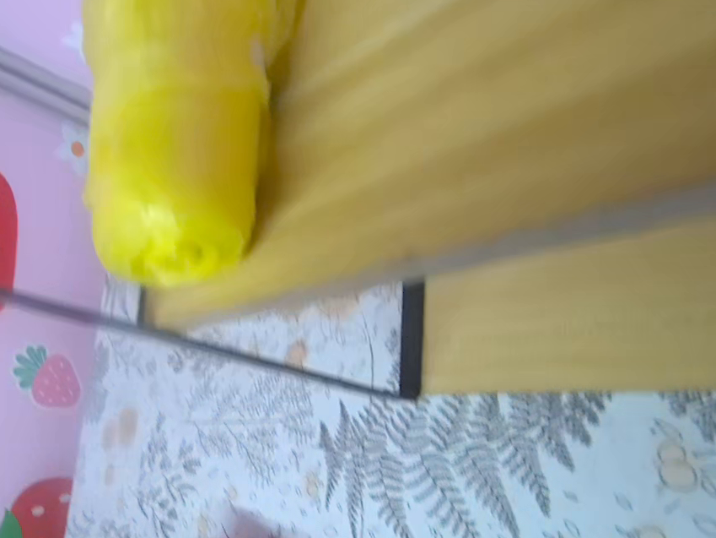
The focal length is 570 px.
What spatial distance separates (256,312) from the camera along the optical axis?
0.165 m

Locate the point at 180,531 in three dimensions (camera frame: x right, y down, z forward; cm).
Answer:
(-13.8, 19.6, 42.0)

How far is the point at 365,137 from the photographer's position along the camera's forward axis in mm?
143

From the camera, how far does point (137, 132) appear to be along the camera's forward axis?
132 mm

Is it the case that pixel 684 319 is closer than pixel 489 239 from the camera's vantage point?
No

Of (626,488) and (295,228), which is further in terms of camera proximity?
(626,488)

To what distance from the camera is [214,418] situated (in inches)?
16.86

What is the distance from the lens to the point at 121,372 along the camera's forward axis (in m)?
0.547

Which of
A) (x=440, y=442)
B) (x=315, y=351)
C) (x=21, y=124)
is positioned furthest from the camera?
(x=21, y=124)

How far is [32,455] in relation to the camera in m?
0.588

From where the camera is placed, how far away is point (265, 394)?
0.399 meters

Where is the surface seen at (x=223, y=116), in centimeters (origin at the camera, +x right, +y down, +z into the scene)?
(-3.3, -3.5, 14.0)

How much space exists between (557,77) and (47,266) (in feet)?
2.168

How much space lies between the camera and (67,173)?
0.673 m

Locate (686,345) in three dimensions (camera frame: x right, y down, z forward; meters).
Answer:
(0.113, 0.029, 0.251)

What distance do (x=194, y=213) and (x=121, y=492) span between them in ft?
1.490

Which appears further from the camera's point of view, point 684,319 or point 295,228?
point 684,319

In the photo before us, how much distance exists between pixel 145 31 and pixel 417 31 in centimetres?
6.2

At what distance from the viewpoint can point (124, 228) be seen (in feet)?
0.442

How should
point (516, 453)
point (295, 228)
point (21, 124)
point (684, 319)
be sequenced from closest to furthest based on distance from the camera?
point (295, 228) → point (684, 319) → point (516, 453) → point (21, 124)

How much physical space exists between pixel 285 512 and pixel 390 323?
0.433ft
